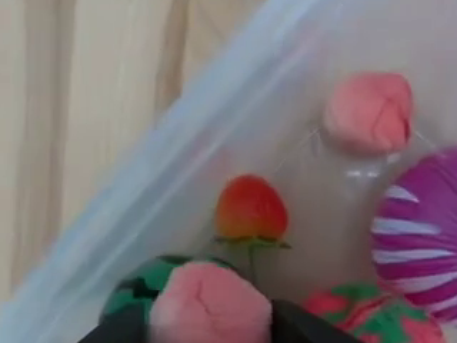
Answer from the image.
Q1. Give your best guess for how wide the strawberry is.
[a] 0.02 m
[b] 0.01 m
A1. [a] 0.02 m

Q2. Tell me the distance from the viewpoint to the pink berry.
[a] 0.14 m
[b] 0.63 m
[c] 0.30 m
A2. [a] 0.14 m

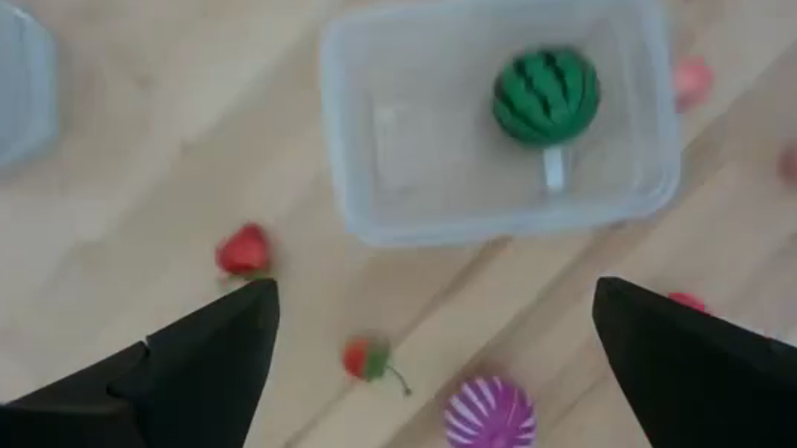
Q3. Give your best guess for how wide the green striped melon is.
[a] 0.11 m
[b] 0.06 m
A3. [b] 0.06 m

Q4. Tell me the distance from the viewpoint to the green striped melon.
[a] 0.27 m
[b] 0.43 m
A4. [a] 0.27 m

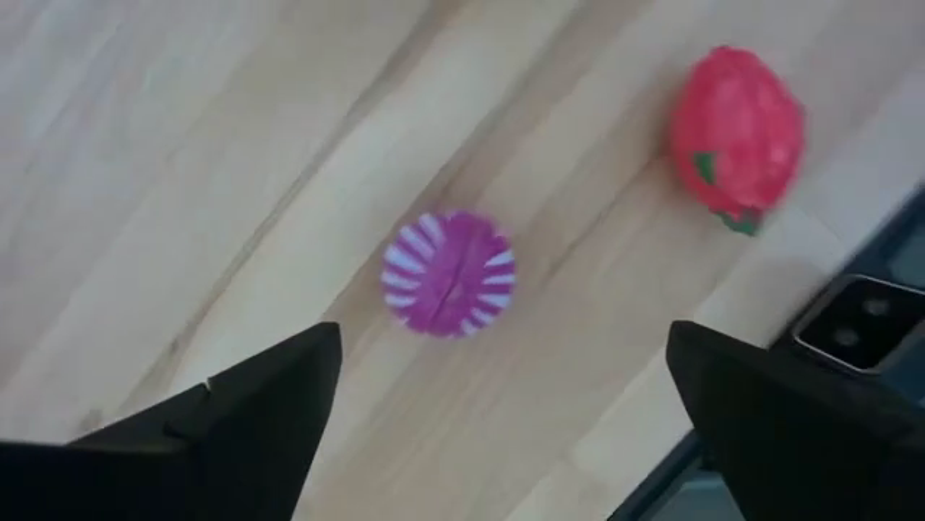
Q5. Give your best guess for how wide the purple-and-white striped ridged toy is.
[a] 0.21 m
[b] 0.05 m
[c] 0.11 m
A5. [b] 0.05 m

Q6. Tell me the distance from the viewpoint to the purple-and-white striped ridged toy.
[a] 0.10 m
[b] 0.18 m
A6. [b] 0.18 m

